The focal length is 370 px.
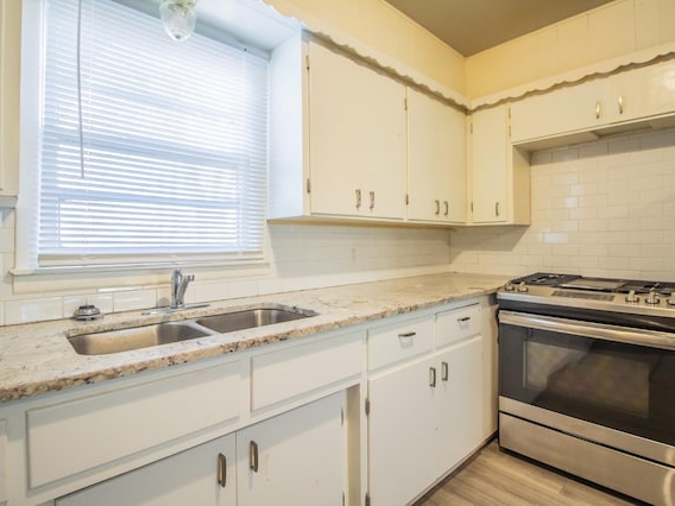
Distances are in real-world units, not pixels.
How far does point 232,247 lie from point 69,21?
1.08m

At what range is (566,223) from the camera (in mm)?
2504

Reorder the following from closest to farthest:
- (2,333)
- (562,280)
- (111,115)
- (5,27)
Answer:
(5,27), (2,333), (111,115), (562,280)

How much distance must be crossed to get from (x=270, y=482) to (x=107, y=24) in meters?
1.83

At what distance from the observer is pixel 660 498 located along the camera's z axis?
5.34 feet

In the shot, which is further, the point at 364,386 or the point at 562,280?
the point at 562,280

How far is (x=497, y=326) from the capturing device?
222 cm

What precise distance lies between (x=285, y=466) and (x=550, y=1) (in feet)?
9.36

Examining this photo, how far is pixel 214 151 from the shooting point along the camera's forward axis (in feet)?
5.86

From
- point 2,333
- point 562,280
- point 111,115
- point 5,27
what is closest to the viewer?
point 5,27

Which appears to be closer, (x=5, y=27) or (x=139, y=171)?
(x=5, y=27)

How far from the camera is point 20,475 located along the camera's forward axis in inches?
30.6

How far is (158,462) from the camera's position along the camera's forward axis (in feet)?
3.20

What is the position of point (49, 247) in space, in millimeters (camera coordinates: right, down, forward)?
(-1063, -20, 1355)

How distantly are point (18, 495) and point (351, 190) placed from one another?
158cm

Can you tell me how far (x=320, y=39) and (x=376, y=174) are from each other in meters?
0.71

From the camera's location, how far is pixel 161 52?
162cm

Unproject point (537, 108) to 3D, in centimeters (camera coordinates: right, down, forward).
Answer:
(129, -93, 234)

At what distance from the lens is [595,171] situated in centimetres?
238

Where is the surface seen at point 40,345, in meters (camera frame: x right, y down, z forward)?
(-0.84, 0.26, 1.04)

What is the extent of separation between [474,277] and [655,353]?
1.20 m

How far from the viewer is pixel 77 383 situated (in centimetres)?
80

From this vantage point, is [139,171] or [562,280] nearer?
[139,171]
